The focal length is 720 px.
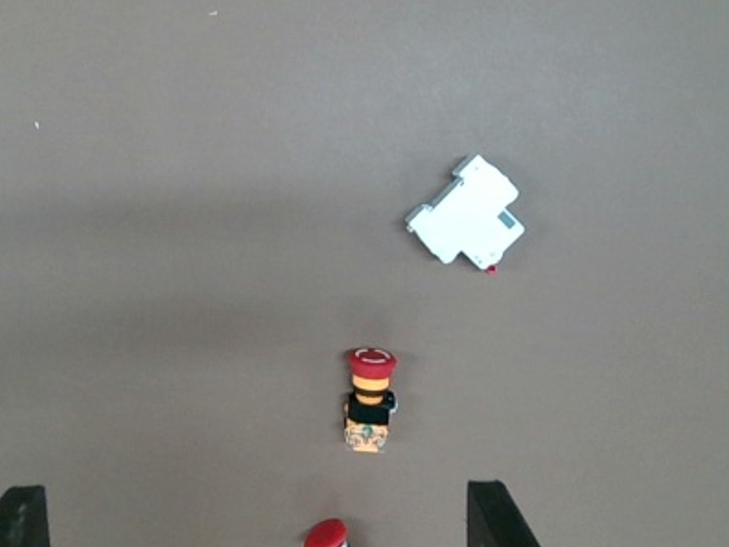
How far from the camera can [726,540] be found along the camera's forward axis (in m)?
0.63

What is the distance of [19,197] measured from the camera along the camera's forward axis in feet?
1.82

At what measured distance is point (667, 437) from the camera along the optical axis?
0.61 m

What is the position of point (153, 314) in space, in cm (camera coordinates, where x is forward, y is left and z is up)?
(57.6, 17.4, -3.3)

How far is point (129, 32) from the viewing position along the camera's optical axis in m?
0.54

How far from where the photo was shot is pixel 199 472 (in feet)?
1.97

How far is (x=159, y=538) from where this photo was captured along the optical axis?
0.61m

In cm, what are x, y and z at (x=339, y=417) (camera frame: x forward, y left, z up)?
(59.8, 2.2, -11.8)

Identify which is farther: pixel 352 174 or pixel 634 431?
pixel 634 431

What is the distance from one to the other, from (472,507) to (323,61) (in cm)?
45.5

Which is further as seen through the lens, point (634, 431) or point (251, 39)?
point (634, 431)

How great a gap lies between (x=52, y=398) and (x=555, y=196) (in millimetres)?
444

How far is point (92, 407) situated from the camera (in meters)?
0.59

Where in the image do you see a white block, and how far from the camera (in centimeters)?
(470, 214), 53.9 centimeters

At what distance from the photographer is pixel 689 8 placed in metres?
0.55

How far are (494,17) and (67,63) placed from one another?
33.6 centimetres

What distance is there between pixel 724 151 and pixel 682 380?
18.5 centimetres

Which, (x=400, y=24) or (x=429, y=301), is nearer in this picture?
(x=400, y=24)
